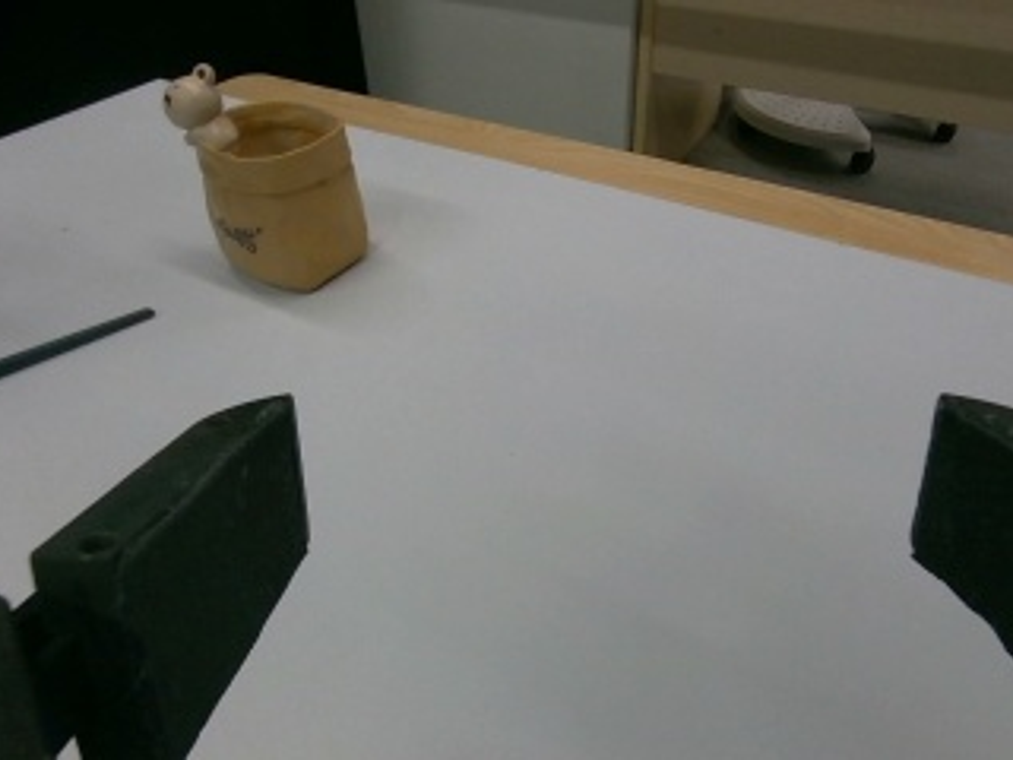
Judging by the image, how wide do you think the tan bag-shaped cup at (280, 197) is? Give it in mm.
74
